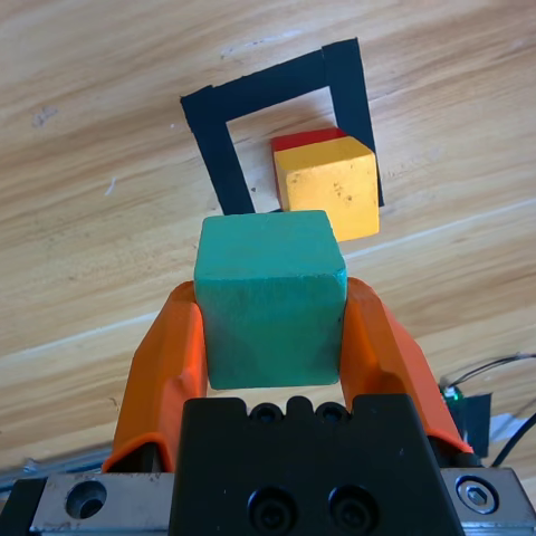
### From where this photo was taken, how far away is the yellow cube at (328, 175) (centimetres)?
Roughly 19.3 centimetres from the viewpoint.

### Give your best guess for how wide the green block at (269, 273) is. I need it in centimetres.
Around 4.3 centimetres across.

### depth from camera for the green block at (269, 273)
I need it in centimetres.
The depth is 12.4 centimetres.

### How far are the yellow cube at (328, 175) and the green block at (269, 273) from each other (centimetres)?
8.6 centimetres

